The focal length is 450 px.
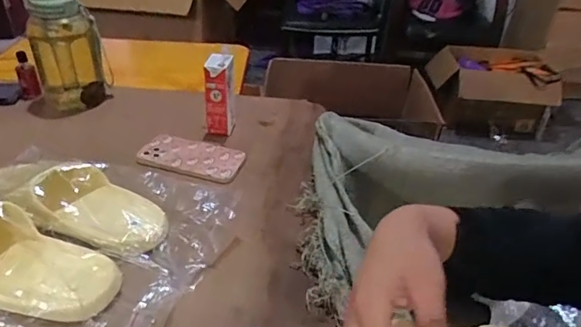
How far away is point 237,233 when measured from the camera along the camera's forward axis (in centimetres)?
58.9

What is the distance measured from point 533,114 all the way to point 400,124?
1.161 meters

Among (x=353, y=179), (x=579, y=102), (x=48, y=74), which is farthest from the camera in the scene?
(x=579, y=102)

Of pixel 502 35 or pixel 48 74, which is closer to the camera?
pixel 48 74

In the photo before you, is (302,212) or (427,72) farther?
(427,72)

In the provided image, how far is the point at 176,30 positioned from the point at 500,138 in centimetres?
139.1

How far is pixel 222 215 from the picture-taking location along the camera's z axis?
1.791 ft

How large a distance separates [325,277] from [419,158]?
0.227m

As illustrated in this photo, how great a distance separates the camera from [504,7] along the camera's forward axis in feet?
7.437

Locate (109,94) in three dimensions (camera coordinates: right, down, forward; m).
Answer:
(-0.343, -0.130, 0.854)

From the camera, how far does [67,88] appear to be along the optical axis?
791mm

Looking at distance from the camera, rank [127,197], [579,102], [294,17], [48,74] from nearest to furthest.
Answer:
[127,197], [48,74], [294,17], [579,102]

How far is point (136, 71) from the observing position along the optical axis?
1.069 metres

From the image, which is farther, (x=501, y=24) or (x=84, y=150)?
(x=501, y=24)

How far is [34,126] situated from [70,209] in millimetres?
336

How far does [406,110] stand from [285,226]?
847mm

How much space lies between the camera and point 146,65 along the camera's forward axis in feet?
3.500

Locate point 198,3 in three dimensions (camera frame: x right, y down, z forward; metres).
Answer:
(-0.357, -0.623, 1.761)

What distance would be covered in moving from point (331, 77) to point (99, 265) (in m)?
0.975

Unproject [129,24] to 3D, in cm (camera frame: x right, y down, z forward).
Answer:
(-58.6, -50.5, 164.3)

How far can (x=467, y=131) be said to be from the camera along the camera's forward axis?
6.286 ft

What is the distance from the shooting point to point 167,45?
1.068 meters

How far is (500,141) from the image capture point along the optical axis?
192.0 centimetres
